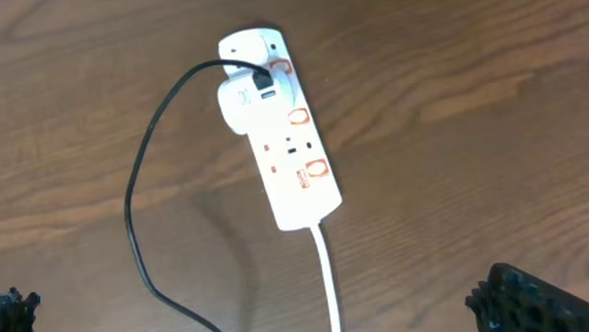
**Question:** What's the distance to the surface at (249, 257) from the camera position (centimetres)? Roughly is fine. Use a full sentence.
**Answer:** The distance between the lens and the surface at (249, 257) is 44 cm.

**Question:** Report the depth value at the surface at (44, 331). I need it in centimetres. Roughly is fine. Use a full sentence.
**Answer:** The surface at (44, 331) sits 43 cm from the camera.

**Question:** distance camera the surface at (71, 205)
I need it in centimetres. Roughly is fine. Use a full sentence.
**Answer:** The camera is separated from the surface at (71, 205) by 45 cm.

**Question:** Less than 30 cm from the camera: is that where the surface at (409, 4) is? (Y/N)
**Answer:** N.

